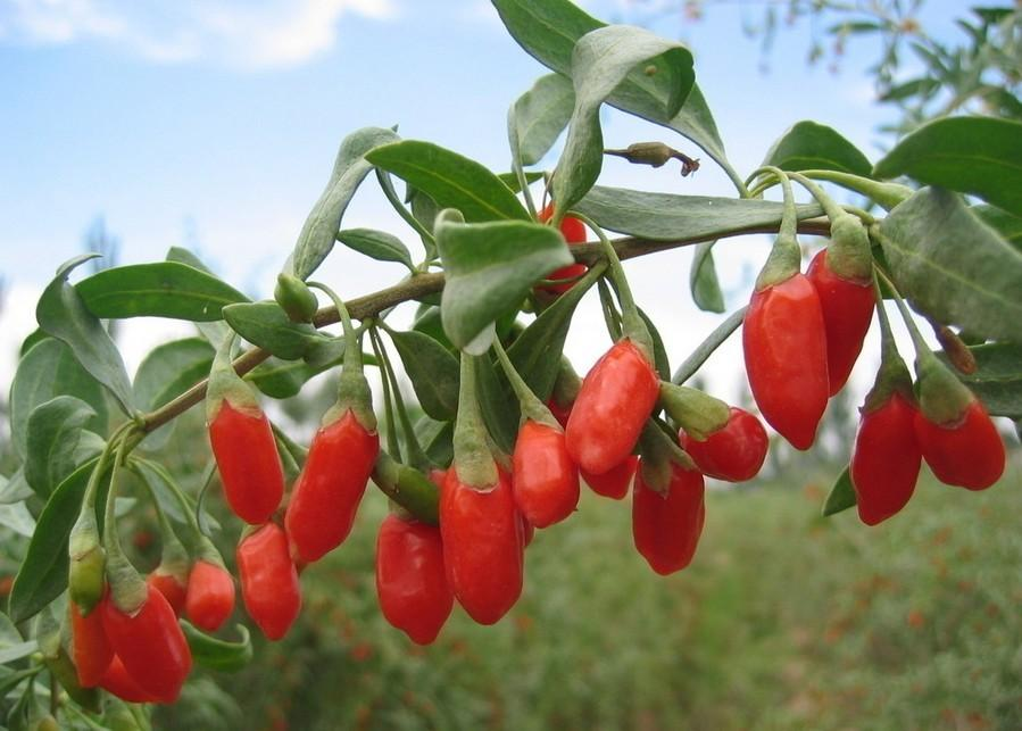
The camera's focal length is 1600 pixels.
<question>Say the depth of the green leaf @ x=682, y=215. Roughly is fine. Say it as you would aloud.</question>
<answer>One hundred eighty-nine millimetres.</answer>
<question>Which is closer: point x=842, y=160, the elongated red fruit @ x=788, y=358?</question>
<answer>The elongated red fruit @ x=788, y=358.</answer>
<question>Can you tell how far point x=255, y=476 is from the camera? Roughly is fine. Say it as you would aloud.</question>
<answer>One hundred eighty-six millimetres.</answer>
